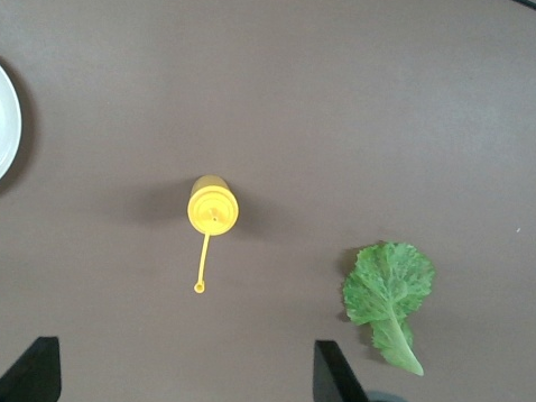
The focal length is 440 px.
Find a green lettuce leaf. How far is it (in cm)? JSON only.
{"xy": [389, 282], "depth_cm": 54.9}
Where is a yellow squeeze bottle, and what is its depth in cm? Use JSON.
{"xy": [212, 209], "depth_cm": 39.8}
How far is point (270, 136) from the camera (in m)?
0.543
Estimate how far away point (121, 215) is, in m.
0.551
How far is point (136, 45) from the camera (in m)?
0.525
